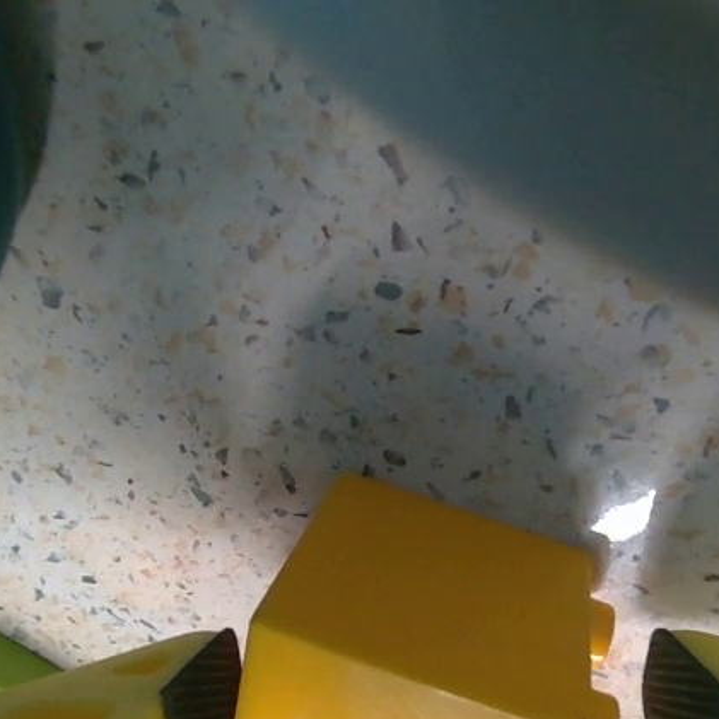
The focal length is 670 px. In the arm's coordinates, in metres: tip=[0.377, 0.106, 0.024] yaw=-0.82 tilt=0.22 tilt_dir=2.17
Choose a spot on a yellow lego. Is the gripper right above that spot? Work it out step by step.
Yellow lego: pixel (431, 615)
Where the gripper would land: (442, 665)
Error right in the image ≈ 0.001 m
Error up in the image ≈ 0.017 m
Image right, in the arm's axes = (cos(yaw), sin(yaw)) = (cos(-0.82), sin(-0.82)) = (0.682, -0.731)
Image up, in the arm's axes = (-sin(yaw), cos(yaw)) = (0.731, 0.682)
Move = error right × image right + error up × image up = 0.001 × (0.682, -0.731) + 0.017 × (0.731, 0.682) = (0.013, 0.011) m
New position = tip + move = (0.377, 0.106) + (0.013, 0.011) = (0.390, 0.117) m
Length of the move = √(0.013² + 0.011²) = 0.017 m
Lined up (within 0.02 m)? 0.017 < 0.02, so yes
